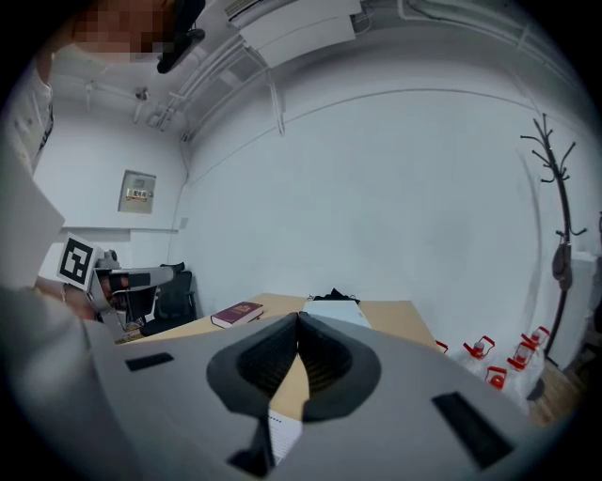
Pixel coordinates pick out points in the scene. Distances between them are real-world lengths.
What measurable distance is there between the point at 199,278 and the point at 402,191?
6.976 feet

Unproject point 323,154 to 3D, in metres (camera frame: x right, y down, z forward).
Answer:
(0.156, -0.583, 0.836)

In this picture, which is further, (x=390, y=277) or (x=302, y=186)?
(x=302, y=186)

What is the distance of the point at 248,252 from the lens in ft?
3.699

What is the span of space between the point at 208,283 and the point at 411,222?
6.244 feet

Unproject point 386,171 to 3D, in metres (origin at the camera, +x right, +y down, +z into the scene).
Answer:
(0.485, -0.403, 0.673)

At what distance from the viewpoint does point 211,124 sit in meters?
1.471

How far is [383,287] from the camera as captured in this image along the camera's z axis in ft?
2.288

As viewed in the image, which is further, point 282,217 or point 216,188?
point 216,188

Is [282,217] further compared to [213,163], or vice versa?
[213,163]

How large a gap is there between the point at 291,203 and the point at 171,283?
1.703 metres

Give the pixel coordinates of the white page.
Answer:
(284, 435)

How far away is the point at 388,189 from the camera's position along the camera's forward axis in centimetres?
67.3

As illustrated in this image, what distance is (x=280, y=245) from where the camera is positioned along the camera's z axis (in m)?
0.985

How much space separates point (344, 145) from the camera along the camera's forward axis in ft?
2.524

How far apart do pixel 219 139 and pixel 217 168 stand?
0.433m

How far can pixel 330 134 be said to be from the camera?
0.806 metres

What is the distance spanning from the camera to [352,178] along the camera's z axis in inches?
29.98
